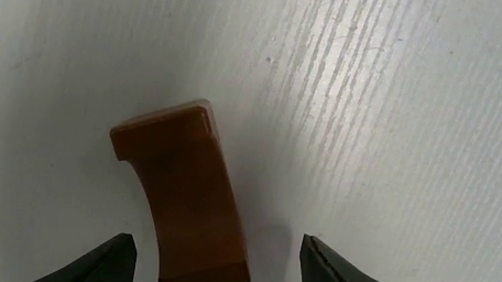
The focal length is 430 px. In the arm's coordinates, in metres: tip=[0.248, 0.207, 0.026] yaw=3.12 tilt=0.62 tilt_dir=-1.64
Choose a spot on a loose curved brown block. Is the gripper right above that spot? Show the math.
Loose curved brown block: pixel (181, 201)
Going straight down, the gripper lands at: (216, 246)
Offset right in the image ≈ -0.011 m
Offset up in the image ≈ 0.017 m
Image right, in the arm's axes = (cos(yaw), sin(yaw)) = (cos(3.12), sin(3.12)) = (-1.000, 0.022)
Image up, in the arm's axes = (-sin(yaw), cos(yaw)) = (-0.022, -1.000)
Move = offset right × image right + offset up × image up = -0.011 × (-1.000, 0.022) + 0.017 × (-0.022, -1.000) = (0.011, -0.017) m
New position = tip + move = (0.248, 0.207) + (0.011, -0.017) = (0.259, 0.190) m
Length of the move = √(0.011² + (-0.017)²) = 0.02025 m
Lined up (within 0.02 m)? 0.02025 ≥ 0.02, so no
